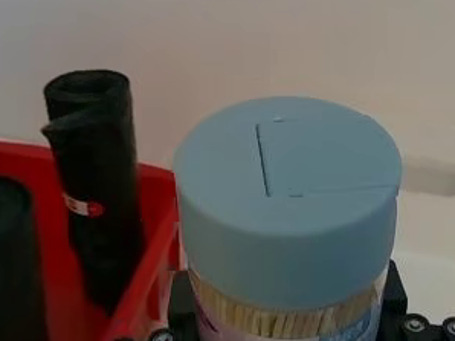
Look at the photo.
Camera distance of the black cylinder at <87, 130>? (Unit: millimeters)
around 322 mm

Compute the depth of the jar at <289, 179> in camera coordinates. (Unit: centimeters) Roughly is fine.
around 11 cm

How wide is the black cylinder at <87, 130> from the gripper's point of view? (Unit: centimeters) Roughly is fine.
around 4 cm

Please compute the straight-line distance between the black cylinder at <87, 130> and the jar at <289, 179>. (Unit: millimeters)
around 231 mm

